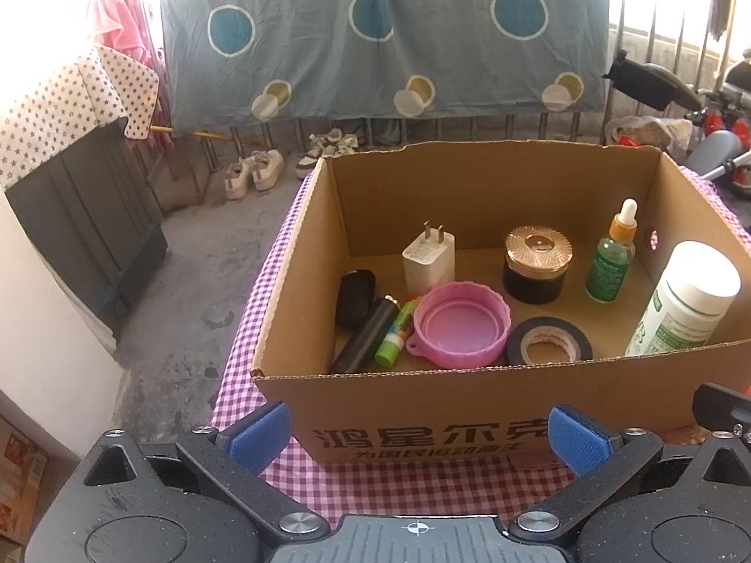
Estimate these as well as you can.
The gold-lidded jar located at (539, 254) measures 5.0 cm across.
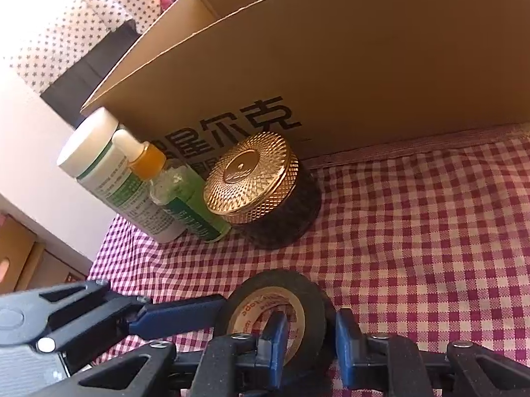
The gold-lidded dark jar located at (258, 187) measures 4.7 cm across.
